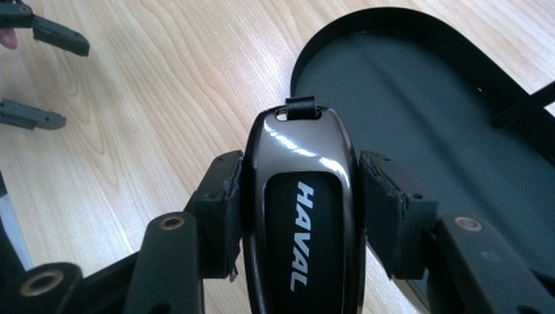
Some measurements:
measured depth of the spot at pixel (x=54, y=172) - 27.7 cm
can see the key fob - yes
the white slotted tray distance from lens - not in view
spatial distance the spot at pixel (x=105, y=226) to the spot at pixel (x=24, y=185) - 10.2 cm
